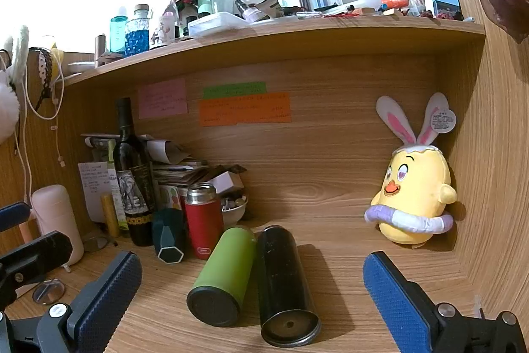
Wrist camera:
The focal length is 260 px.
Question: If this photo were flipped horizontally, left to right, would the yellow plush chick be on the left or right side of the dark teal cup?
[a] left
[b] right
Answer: [a] left

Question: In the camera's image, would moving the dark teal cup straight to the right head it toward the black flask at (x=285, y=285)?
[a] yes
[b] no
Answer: [a] yes

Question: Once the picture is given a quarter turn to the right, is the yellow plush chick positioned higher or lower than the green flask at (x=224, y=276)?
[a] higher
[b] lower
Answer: [b] lower

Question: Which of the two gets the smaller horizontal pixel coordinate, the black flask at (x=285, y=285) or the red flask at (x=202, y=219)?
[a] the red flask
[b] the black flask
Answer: [a] the red flask

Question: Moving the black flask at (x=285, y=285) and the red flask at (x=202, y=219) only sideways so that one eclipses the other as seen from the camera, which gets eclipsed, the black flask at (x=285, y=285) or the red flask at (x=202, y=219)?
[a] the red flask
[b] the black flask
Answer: [a] the red flask

